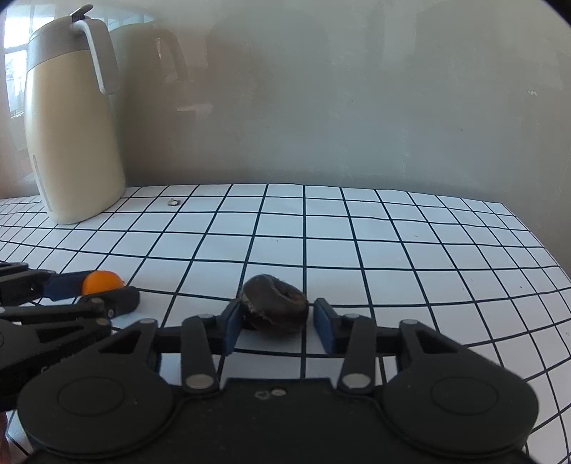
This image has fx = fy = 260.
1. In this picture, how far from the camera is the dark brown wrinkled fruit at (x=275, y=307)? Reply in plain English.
Depth: 0.127 meters.
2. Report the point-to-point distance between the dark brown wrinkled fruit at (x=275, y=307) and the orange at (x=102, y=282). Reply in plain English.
About 0.140 meters apart.
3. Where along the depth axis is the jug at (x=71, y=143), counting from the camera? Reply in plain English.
The camera is 0.227 meters from the jug at (x=71, y=143).
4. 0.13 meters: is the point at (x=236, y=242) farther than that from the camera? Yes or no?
yes
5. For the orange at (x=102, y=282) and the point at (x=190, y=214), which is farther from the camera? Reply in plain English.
The point at (x=190, y=214) is farther.
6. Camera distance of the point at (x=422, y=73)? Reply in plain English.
About 0.263 meters from the camera.
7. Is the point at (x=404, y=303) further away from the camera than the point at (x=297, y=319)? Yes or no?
yes
